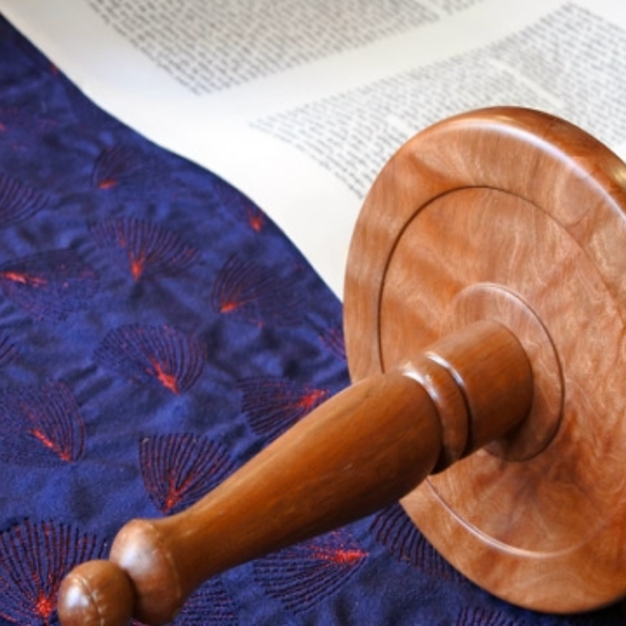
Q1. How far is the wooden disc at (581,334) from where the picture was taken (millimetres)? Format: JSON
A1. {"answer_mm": 817}

